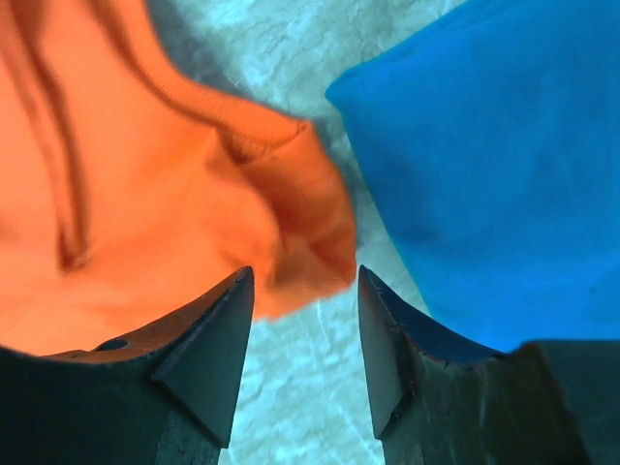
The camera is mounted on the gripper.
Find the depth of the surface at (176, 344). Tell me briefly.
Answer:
About 7.7 cm from the camera.
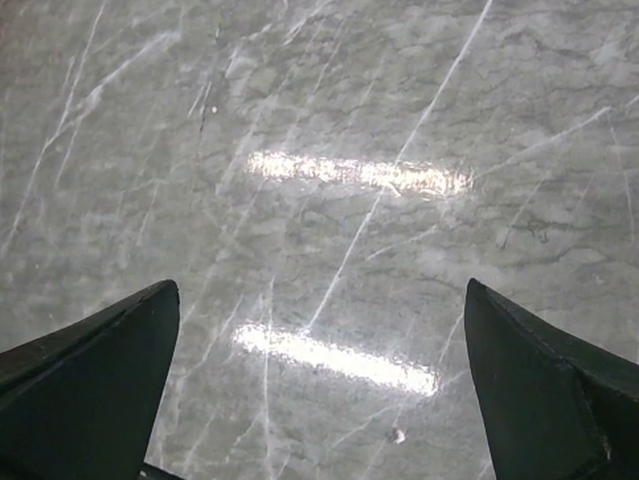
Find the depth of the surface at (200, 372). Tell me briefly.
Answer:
About 35.7 cm from the camera.
